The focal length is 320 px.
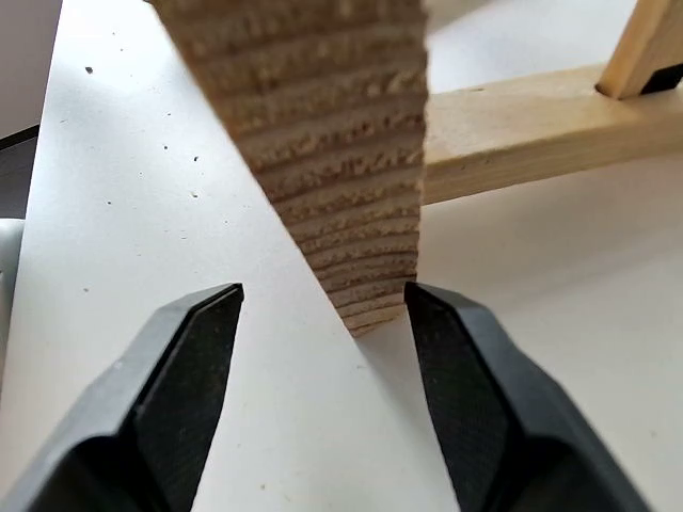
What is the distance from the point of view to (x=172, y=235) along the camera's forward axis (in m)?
0.14

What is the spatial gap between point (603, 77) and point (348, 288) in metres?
0.11

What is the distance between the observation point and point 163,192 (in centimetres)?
15.4

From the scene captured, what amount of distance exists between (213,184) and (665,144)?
177mm

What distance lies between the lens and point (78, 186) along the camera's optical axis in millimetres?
164

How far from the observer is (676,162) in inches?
4.67

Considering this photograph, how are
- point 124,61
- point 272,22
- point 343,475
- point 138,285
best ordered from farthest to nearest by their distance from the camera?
point 124,61 > point 138,285 > point 343,475 > point 272,22

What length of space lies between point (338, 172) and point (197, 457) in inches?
2.56

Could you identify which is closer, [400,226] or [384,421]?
[400,226]

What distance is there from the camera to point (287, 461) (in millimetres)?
94

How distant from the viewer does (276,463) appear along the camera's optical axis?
3.71 inches

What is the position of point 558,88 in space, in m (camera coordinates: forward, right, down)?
(0.106, 0.073, -0.061)

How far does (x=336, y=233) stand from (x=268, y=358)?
0.193 feet

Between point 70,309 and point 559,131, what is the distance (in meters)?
0.19

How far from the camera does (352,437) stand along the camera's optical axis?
3.74 inches

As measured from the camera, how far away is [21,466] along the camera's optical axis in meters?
0.10

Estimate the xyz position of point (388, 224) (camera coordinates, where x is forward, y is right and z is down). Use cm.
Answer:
(7.3, 1.2, -1.1)

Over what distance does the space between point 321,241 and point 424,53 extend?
39mm

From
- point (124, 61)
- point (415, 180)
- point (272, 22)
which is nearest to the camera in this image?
point (272, 22)

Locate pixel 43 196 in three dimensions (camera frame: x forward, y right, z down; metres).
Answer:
(0.165, -0.150, -0.039)

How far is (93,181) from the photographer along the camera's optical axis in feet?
0.54

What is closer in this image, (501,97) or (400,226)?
(400,226)

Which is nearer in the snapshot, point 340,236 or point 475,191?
point 340,236
